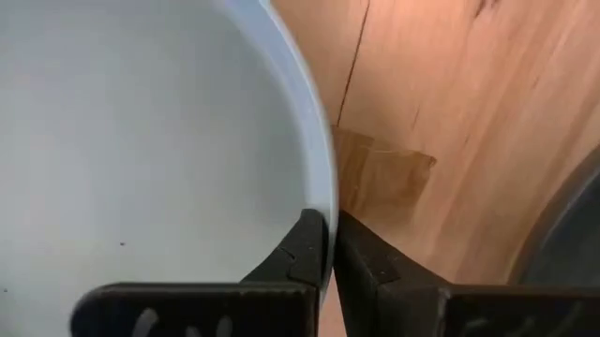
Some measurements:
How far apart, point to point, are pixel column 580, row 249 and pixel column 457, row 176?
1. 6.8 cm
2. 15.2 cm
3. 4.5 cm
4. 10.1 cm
3

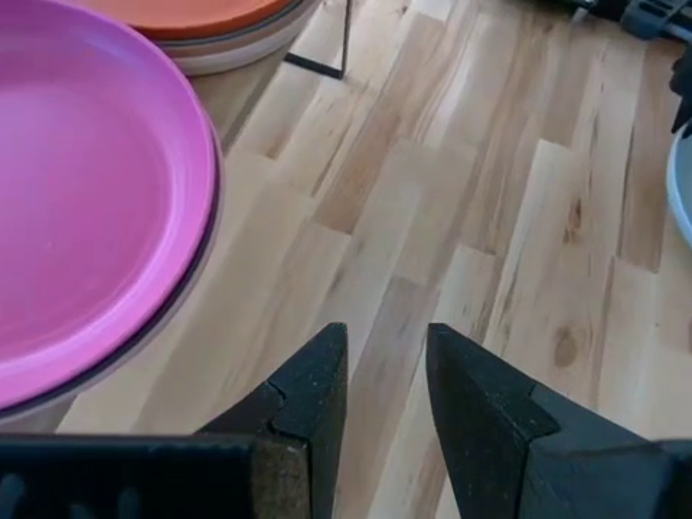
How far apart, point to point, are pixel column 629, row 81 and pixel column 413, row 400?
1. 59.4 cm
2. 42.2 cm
2

